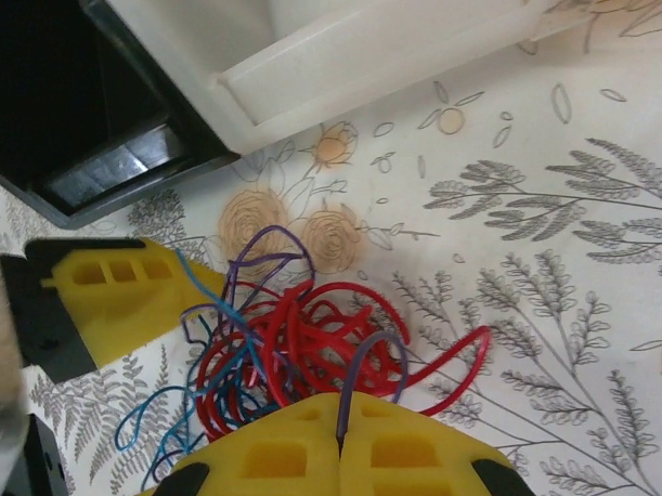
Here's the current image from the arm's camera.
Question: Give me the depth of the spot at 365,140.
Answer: 166 millimetres.

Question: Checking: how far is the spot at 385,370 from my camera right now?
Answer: 151 millimetres.

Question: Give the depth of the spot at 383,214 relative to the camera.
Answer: 162 millimetres.

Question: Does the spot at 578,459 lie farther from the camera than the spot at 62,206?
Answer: No.

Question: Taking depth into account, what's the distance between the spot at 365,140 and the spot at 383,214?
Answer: 31 millimetres.

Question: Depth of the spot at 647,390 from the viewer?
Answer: 120 millimetres.

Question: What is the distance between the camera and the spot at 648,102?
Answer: 121 millimetres.

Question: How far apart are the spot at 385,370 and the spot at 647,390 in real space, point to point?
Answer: 79 millimetres.

